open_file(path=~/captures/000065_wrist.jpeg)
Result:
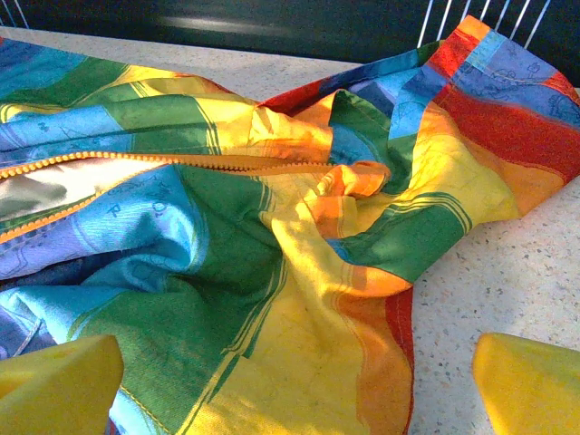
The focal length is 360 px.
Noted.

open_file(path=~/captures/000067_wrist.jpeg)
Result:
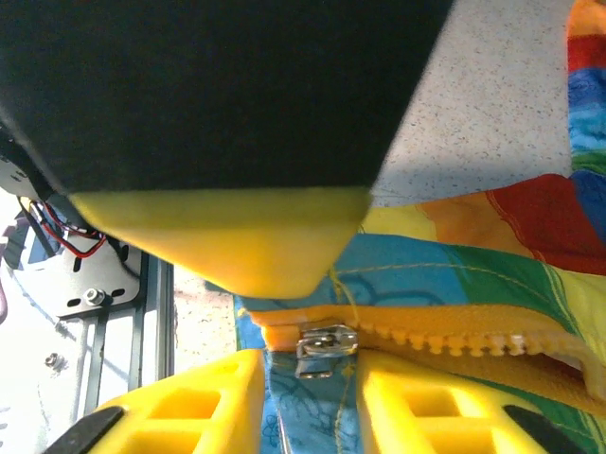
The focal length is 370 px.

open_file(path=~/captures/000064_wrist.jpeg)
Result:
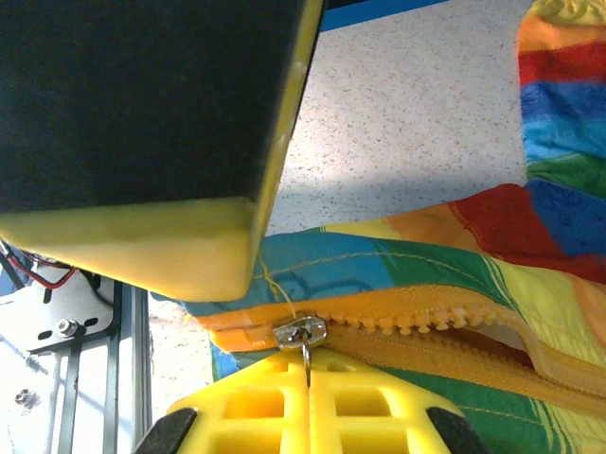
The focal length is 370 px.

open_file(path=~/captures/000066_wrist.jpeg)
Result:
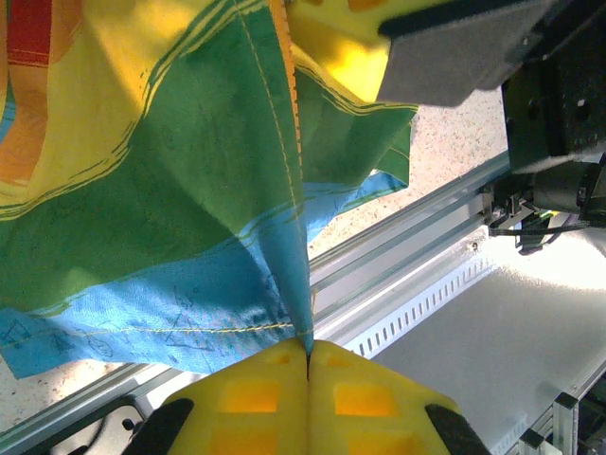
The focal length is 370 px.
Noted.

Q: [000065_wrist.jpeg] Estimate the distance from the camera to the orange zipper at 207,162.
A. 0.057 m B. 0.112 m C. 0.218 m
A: C. 0.218 m
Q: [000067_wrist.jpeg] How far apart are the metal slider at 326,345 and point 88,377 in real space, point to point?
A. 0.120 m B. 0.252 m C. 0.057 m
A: B. 0.252 m
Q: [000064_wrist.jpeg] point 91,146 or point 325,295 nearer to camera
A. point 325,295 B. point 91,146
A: B. point 91,146
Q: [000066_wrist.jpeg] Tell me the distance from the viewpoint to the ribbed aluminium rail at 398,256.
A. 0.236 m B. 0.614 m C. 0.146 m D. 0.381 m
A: D. 0.381 m
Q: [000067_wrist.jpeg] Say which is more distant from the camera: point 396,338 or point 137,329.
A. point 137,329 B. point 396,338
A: A. point 137,329
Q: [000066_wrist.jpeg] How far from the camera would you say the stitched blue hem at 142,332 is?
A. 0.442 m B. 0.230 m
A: B. 0.230 m
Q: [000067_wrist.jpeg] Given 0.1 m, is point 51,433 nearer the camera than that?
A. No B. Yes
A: A. No
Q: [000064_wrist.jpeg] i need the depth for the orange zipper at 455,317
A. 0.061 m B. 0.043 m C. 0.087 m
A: C. 0.087 m
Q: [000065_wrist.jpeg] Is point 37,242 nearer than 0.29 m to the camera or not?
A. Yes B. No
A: A. Yes
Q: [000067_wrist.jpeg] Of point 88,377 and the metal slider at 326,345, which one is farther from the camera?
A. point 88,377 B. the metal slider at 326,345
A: A. point 88,377
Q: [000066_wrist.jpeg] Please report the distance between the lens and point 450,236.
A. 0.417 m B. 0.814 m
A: A. 0.417 m
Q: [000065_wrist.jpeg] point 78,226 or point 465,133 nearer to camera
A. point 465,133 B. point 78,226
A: B. point 78,226
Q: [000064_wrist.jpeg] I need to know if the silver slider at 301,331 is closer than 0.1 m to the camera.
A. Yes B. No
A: A. Yes
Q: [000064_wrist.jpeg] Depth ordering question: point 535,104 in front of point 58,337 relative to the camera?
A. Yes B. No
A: B. No
